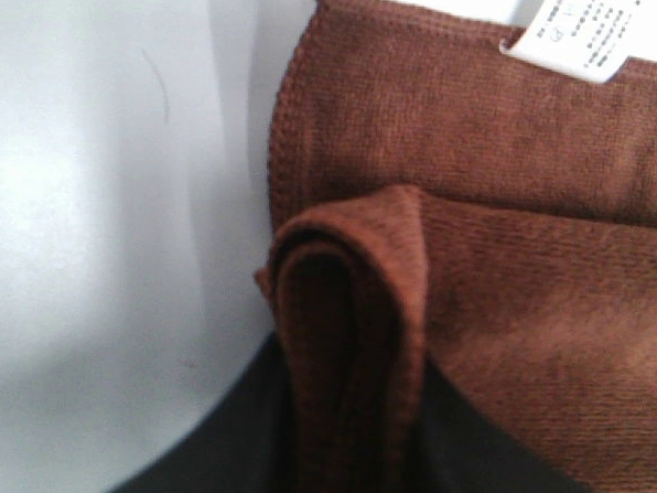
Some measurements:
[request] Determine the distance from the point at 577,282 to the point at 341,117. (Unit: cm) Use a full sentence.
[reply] The direct distance between the point at 577,282 and the point at 341,117 works out to 6.6 cm.
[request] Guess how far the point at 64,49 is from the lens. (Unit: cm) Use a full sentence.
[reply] From the lens, the point at 64,49 is about 10.0 cm away.
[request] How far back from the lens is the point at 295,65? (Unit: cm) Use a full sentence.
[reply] Along the camera's viewing axis, the point at 295,65 is 11.2 cm out.
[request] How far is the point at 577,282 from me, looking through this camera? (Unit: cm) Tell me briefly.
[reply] The point at 577,282 is at a depth of 12.6 cm.
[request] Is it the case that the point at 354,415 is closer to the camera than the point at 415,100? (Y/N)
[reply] Y
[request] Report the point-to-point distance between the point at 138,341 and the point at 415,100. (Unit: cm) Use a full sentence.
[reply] Between the point at 138,341 and the point at 415,100, the distance is 7.9 cm.
